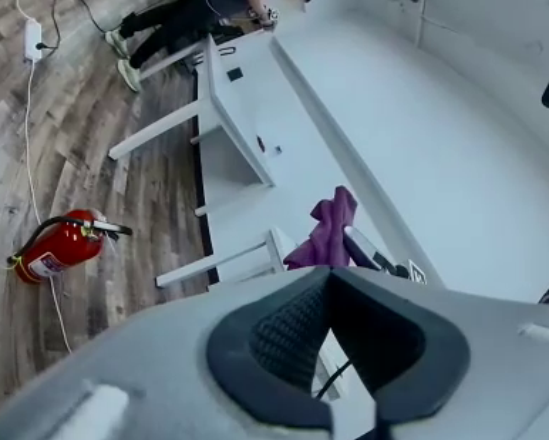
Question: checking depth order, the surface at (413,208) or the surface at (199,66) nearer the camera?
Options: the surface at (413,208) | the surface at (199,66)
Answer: the surface at (413,208)

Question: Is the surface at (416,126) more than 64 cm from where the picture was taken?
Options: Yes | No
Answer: Yes

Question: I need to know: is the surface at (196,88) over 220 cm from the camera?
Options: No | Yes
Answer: Yes

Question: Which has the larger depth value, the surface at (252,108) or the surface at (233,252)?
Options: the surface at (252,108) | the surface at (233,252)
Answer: the surface at (252,108)

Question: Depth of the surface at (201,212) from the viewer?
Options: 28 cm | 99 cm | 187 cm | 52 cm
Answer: 187 cm

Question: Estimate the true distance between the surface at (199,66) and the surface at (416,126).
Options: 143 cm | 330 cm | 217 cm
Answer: 330 cm

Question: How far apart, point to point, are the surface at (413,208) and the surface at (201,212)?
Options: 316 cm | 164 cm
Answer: 164 cm

